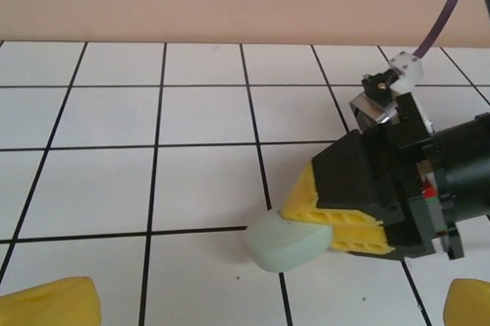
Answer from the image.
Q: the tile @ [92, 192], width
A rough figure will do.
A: It measures about 4 in.
